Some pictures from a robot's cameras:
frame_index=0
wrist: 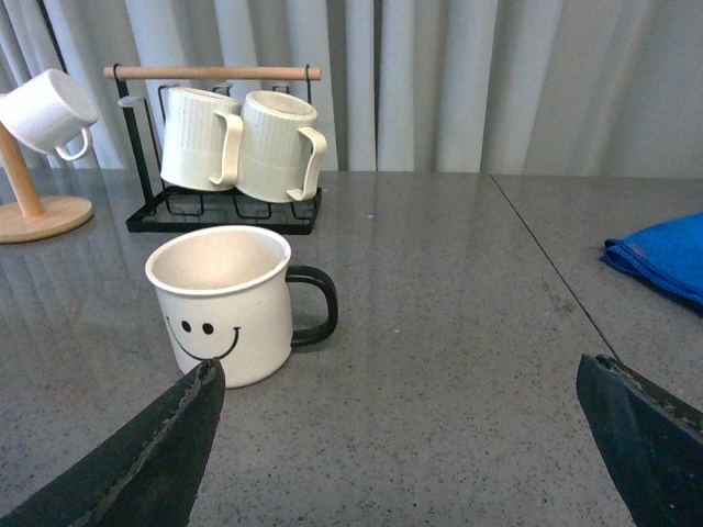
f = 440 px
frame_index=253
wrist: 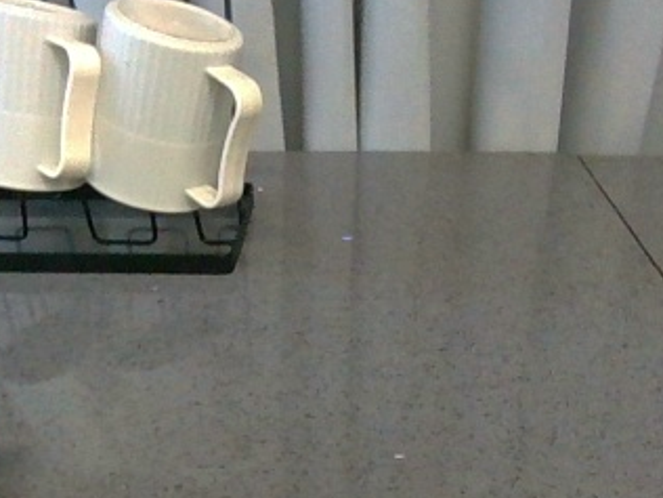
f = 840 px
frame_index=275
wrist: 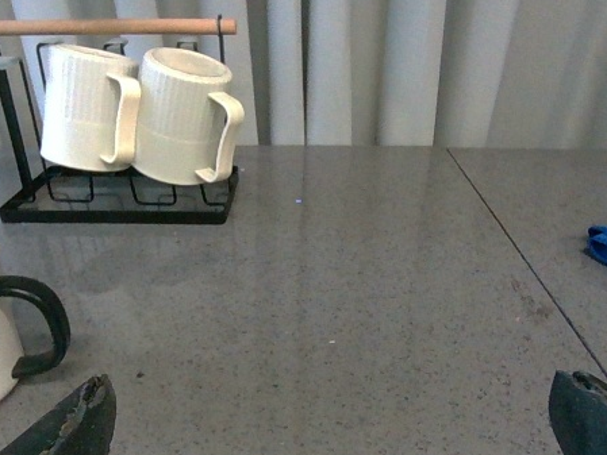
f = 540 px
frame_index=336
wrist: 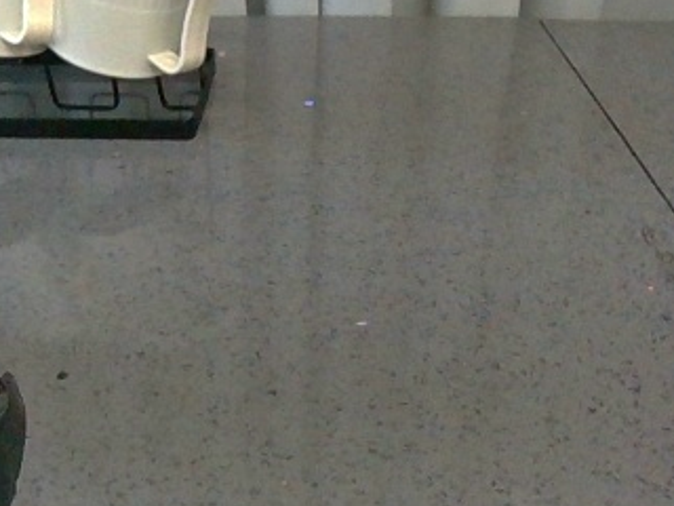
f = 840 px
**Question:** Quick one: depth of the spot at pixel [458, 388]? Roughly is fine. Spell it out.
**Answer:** three hundred thirty millimetres

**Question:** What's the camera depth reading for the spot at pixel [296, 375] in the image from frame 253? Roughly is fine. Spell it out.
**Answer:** four hundred five millimetres

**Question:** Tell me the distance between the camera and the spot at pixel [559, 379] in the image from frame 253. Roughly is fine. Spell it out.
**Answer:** four hundred four millimetres

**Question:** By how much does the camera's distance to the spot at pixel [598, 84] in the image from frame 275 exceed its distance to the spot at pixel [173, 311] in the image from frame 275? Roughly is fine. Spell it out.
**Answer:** three hundred sixty-four millimetres

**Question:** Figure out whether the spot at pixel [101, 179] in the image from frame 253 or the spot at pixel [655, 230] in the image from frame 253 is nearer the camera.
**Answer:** the spot at pixel [101, 179] in the image from frame 253

